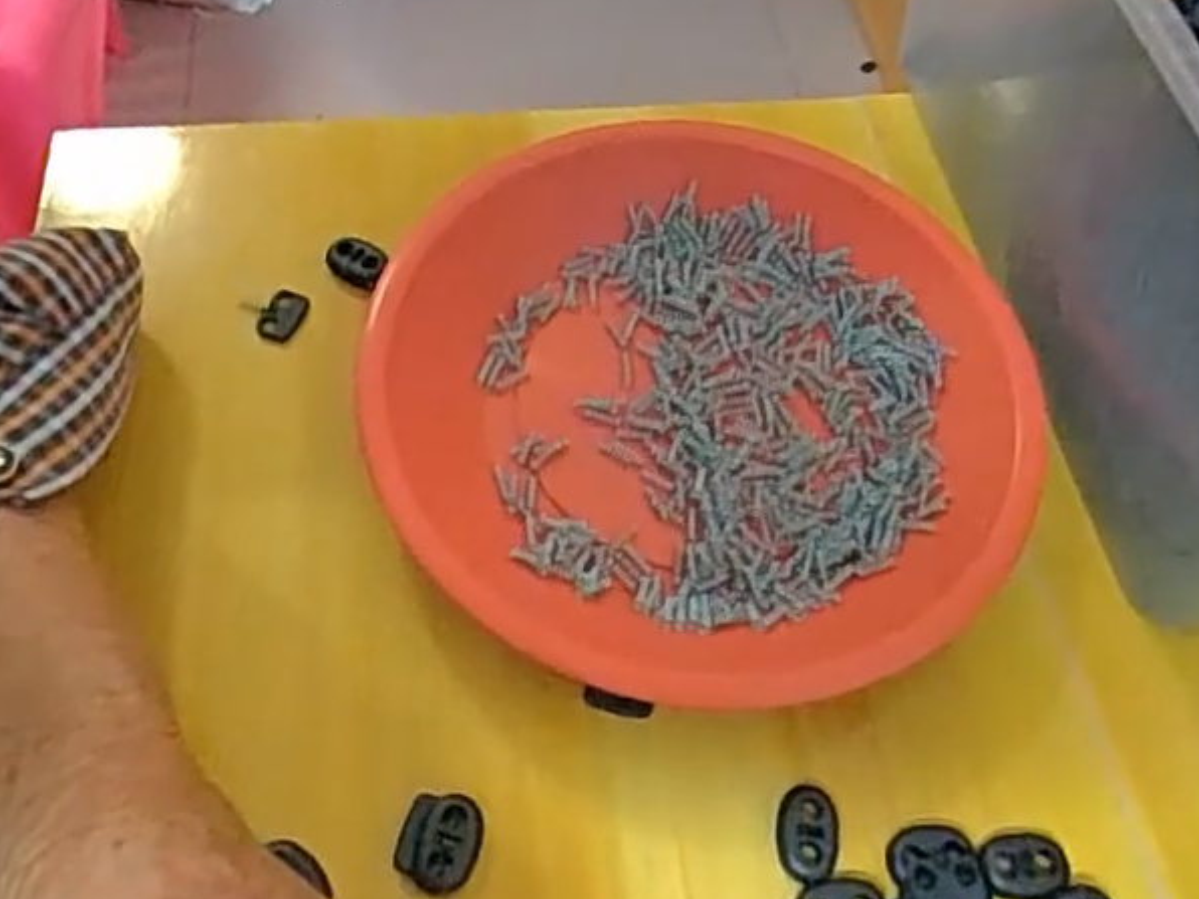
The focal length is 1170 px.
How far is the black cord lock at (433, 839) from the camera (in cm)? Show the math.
Opposite edges: (438, 793), (438, 898)
Physical size ≈ 2.5 cm
Apparent size = 898 − 793 = 105 px
Depth = focal length × physical size ÷ apparent size = 1170 × 2.5 ÷ 105 = 27.9 cm
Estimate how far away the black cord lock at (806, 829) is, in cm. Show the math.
Opposite edges: (807, 783), (806, 886)
Physical size ≈ 2.5 cm
Apparent size = √((807 − 806)² + (886 − 783)²) = 103 px
Depth = focal length × physical size ÷ apparent size = 1170 × 2.5 ÷ 103 = 28.4 cm
